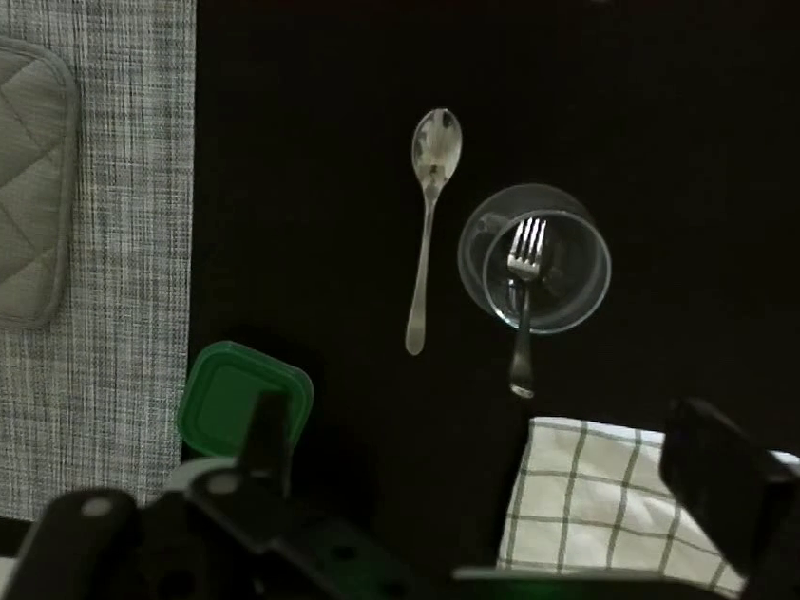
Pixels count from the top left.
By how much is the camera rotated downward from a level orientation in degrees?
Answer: 77
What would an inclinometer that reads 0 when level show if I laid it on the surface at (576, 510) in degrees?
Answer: 8
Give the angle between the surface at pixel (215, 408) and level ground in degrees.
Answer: 3
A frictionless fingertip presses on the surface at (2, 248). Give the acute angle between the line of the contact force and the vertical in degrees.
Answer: 2
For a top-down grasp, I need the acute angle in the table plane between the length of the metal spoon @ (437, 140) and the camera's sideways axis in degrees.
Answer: 81
